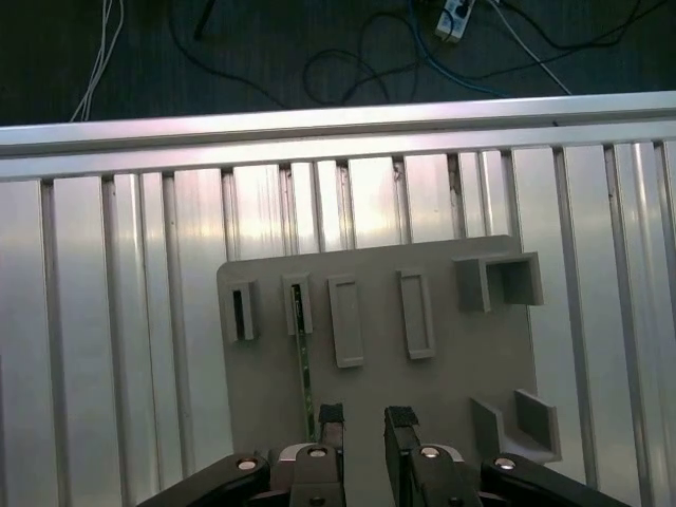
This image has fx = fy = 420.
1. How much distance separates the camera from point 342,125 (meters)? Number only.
0.292
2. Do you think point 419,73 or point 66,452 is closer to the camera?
point 66,452
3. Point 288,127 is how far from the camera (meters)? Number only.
0.290
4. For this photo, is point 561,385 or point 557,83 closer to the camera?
point 561,385
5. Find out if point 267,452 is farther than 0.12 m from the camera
yes
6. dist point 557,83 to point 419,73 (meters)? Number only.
0.411
